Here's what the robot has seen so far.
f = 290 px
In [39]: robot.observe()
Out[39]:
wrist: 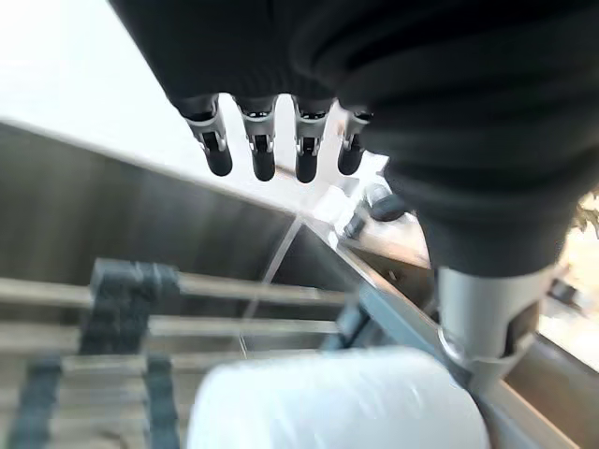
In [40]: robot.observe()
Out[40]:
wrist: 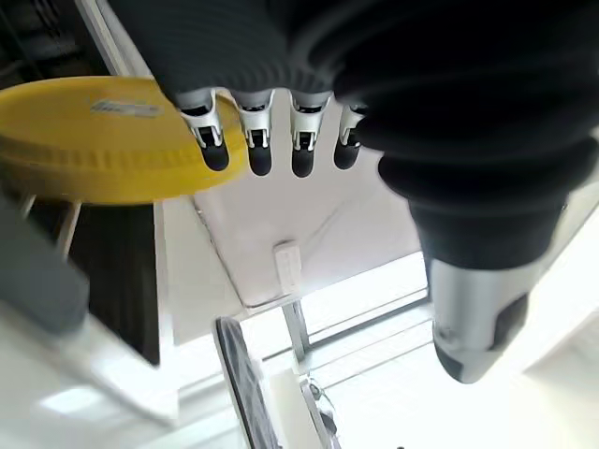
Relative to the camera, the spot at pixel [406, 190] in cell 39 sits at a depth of 67 mm.
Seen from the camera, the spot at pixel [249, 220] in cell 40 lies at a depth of 752 mm.
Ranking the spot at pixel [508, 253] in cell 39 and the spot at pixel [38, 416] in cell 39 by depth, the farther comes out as the spot at pixel [38, 416] in cell 39.
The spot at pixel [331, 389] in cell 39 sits 113 mm from the camera.
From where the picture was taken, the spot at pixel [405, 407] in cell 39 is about 121 mm away.
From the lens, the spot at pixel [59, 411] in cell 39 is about 139 mm away.
